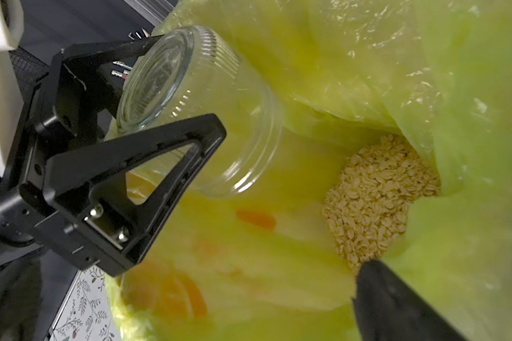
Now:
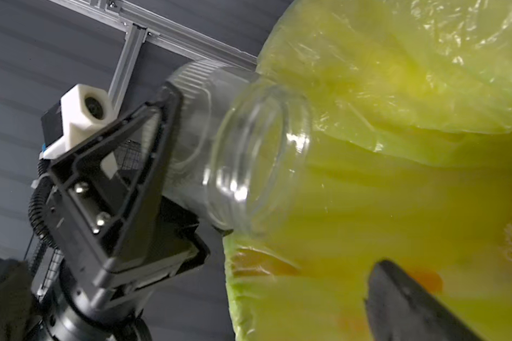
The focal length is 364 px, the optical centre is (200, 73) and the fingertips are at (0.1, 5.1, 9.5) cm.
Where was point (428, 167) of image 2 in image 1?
[292, 133]
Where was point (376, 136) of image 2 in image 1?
[262, 98]
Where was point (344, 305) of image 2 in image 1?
[199, 232]
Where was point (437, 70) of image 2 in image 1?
[329, 57]
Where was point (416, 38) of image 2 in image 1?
[325, 25]
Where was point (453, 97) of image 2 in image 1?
[329, 82]
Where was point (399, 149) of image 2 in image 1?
[276, 114]
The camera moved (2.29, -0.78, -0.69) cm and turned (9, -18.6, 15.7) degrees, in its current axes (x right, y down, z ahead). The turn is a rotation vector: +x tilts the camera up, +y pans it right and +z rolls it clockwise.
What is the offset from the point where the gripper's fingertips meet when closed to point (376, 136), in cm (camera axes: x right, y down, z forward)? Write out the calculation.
Same point in image 1: (262, 98)
Lens distortion: small
Without the rotation = (262, 98) rotated by (-9, 18.6, -15.7) degrees = (411, 125)
Shift in x = 411 - 376 = 35 px
Pixels from centre = 411 - 200 = 211 px
Depth = (focal length * move right - pixels from centre * move ahead) / shift = (364 * 2.29 - 211 * (-0.69)) / 35 = (833.56 - (-145.59)) / 35 = 979.15 / 35 = 28.0 cm
Right of the camera: about 13.6 cm
Down from the camera: about 4.5 cm
Offset = (right, down, depth) - fingertips = (13.6, 4.5, 28.0) - (0.1, 5.1, 9.5) = (13.5, -0.6, 18.5) cm
Is that point where the fingertips would close? no
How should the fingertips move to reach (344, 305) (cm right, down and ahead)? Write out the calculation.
Same point in image 1: (199, 232)
Lens distortion: small, but non-square pixels can throw off triangulation
Estimated depth: about 23.8 cm
Right of the camera: about 9.4 cm
Down from the camera: about 14.2 cm
Offset = (right, down, depth) - fingertips = (9.4, 14.2, 23.8) - (0.1, 5.1, 9.5) = (9.3, 9.1, 14.3) cm
Is that point where the fingertips would close? no
